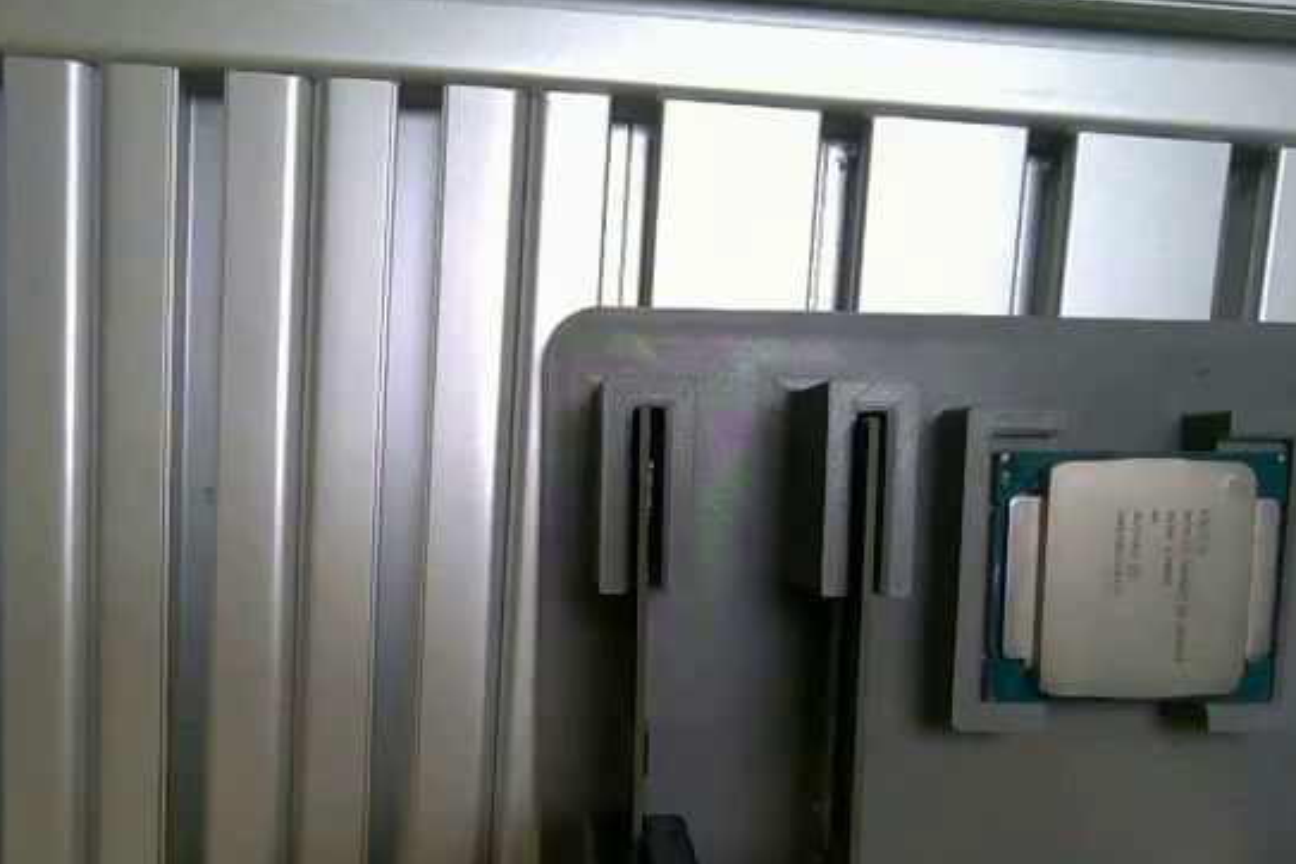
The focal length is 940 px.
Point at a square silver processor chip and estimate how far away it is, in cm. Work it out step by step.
Position in the image: (1146, 538)
Opposite edges: (1141, 697), (1153, 458)
Span in pixels = √((1153 - 1141)² + (697 - 458)²) = 239 px
Actual span ≈ 4.1 cm
Depth = focal length · actual span / span in pixels = 940 · 4.1 / 239 = 16.1 cm
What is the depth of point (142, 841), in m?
0.183
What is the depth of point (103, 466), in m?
0.177
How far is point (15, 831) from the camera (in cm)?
18.1
